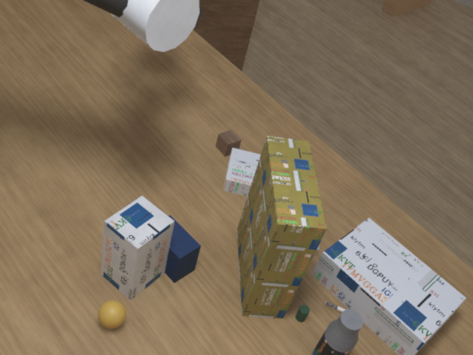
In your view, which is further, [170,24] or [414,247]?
[414,247]

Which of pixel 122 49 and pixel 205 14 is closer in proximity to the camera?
pixel 122 49

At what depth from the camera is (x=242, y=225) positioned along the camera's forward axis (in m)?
0.920

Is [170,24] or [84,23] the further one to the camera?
[84,23]

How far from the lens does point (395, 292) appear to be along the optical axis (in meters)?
0.859

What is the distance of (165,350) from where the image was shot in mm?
786

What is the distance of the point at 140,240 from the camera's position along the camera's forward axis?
0.753 m

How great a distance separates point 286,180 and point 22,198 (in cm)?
43.4

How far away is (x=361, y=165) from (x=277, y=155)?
1.663 metres

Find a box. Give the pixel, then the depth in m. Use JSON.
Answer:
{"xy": [136, 246], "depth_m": 0.745}

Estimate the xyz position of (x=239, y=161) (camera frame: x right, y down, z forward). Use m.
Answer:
(0.006, -0.028, 1.036)

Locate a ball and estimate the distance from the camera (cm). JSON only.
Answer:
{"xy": [111, 314], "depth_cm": 76.9}

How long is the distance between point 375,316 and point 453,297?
12.4 centimetres

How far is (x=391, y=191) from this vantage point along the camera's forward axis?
2.311 metres

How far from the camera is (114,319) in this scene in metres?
0.770

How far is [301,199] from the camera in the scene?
2.425ft

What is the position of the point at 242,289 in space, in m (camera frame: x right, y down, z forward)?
(0.008, 0.167, 0.866)

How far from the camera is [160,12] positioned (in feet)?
2.093

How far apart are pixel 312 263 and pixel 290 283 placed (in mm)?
158
